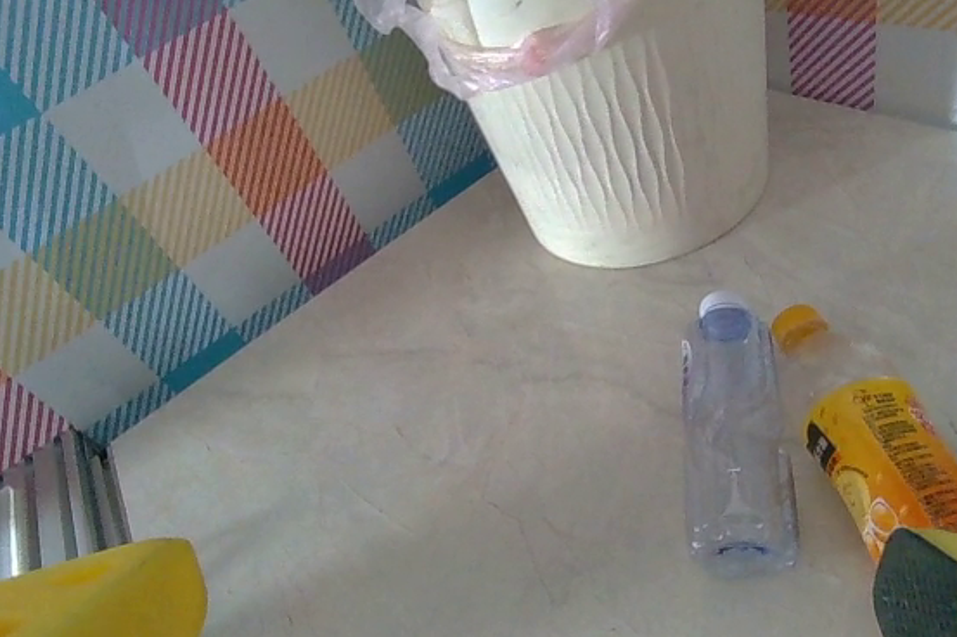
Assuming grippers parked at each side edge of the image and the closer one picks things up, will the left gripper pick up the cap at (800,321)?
no
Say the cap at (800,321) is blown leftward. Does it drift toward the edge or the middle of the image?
the middle
